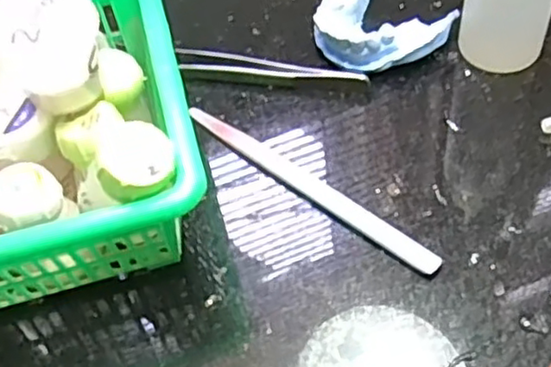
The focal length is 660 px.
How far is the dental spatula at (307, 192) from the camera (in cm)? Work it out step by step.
Edge pixels: (189, 110), (438, 270)
Physical size ≈ 12.6 cm
Apparent size = √((438 - 189)² + (270 - 110)²) = 296 px
Depth = focal length · physical size / apparent size = 660 · 12.6 / 296 = 28.1 cm
